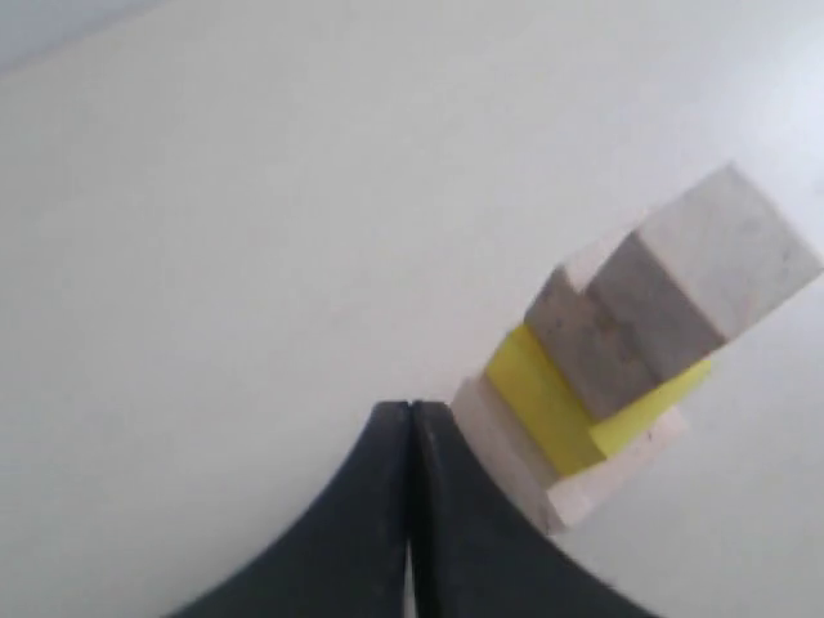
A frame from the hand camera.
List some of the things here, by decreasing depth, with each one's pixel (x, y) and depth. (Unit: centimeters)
wooden block: [492, 430], 30.9 cm
yellow block: [520, 371], 26.5 cm
wooden block: [528, 381], 26.3 cm
wooden block: [612, 435], 24.2 cm
wooden block: [598, 357], 21.8 cm
wooden block: [710, 264], 17.3 cm

